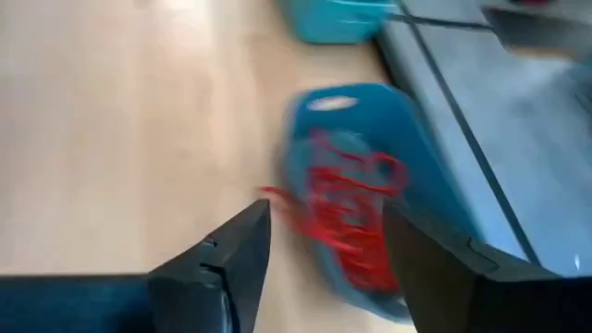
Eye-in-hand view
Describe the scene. Two dark gripper jaws reach toward a blue container holding a tangle of red material on a pale wood-toned surface. Part of another blue-green container shows at the top, and a grey surface with a dark line runs along the right. The view is quite blurry.
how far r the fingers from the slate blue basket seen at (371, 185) 15.9 centimeters.
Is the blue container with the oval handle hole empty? No, it isn't.
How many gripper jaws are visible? Two gripper jaws are visible.
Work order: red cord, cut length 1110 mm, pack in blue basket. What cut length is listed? 1110 mm
